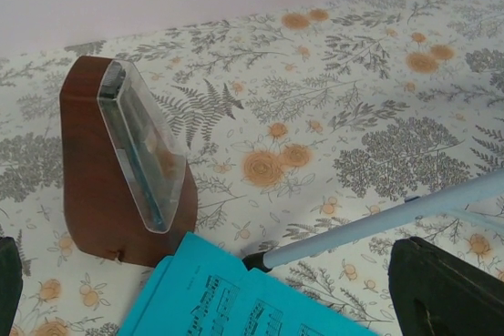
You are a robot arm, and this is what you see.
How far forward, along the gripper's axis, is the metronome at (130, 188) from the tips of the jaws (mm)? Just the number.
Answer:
160
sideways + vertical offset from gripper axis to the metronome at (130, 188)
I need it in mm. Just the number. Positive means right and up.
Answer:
[-52, -93]
